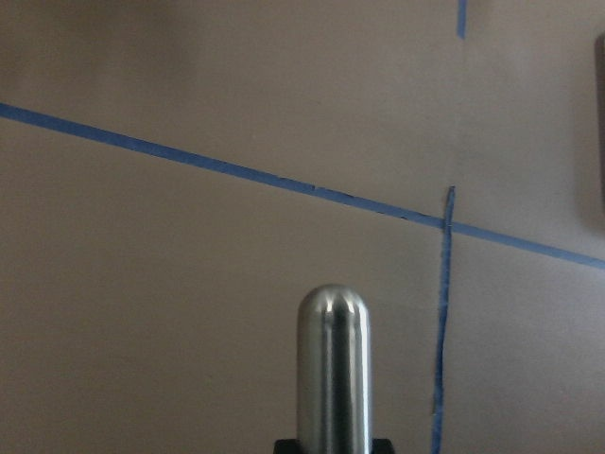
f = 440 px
What's the range from the camera to the surface at (100,273)? Give it in m. 0.286 m
What's the range from the camera to the surface at (239,43)? Give it in m. 0.340 m
What's the range from the camera to the surface at (100,166)? Give it in m. 0.297 m
What's the range from the camera to the surface at (100,26)? Give it in m. 0.311 m
What's the range from the camera to the surface at (115,270)? Give it in m. 0.289 m
What's the range from the camera to the surface at (517,357)? Give it in m. 0.374 m
